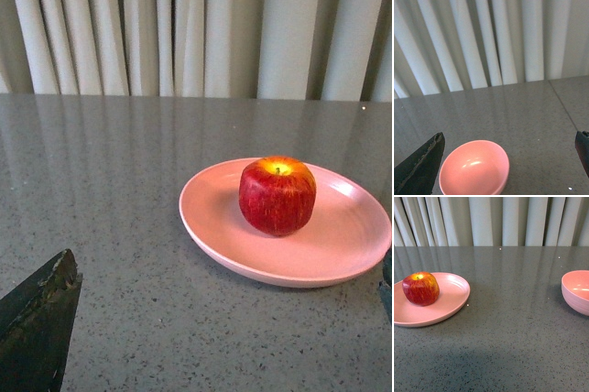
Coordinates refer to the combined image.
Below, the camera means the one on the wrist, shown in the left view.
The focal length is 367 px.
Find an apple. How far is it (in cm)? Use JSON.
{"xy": [278, 194], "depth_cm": 30.3}
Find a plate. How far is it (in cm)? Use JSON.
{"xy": [328, 245], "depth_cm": 32.9}
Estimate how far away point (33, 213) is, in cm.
37.4
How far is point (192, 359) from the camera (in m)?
0.234
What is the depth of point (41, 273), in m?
0.084
